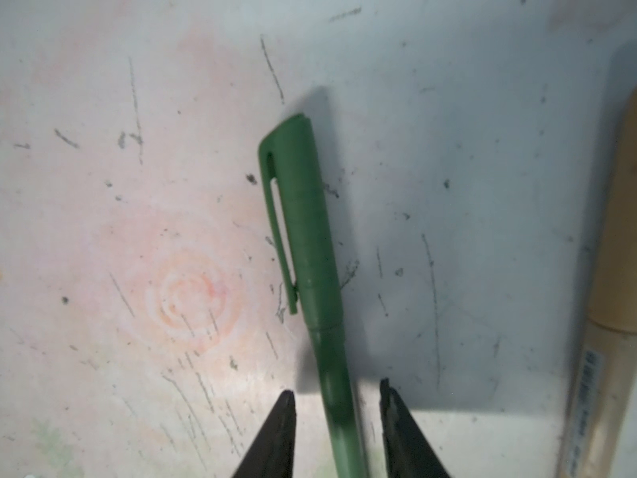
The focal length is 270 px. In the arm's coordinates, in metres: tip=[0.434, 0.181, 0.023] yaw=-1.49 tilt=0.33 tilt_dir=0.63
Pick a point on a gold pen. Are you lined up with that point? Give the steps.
Gold pen: pixel (627, 246)
Spot straight below the gripper: (332, 404)
Gap right in the image ≈ 0.077 m
Gap up in the image ≈ 0.056 m
Image right, in the arm's axes = (cos(yaw), sin(yaw)) = (cos(-1.49), sin(-1.49)) = (0.081, -0.997)
Image up, in the arm's axes = (-sin(yaw), cos(yaw)) = (0.997, 0.081)
Move = gap right · image right + gap up · image up = 0.077 · (0.081, -0.997) + 0.056 · (0.997, 0.081) = (0.062, -0.072) m
New position = tip + move = (0.434, 0.181) + (0.062, -0.072) = (0.496, 0.109) m
Distance to move = √(0.062² + (-0.072)²) = 0.095 m
Lined up (within 0.02 m)? 0.095 ≥ 0.02, so no
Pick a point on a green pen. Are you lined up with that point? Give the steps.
Green pen: pixel (287, 146)
Spot straight below the gripper: (332, 404)
Gap right in the image ≈ -0.013 m
Gap up in the image ≈ 0.080 m
Image right, in the arm's axes = (cos(yaw), sin(yaw)) = (cos(-1.49), sin(-1.49)) = (0.081, -0.997)
Image up, in the arm's axes = (-sin(yaw), cos(yaw)) = (0.997, 0.081)
Move = gap right · image right + gap up · image up = -0.013 · (0.081, -0.997) + 0.080 · (0.997, 0.081) = (0.079, 0.019) m
New position = tip + move = (0.434, 0.181) + (0.079, 0.019) = (0.513, 0.200) m
Distance to move = √(0.079² + 0.019²) = 0.081 m
Lined up (within 0.02 m)? 0.081 ≥ 0.02, so no
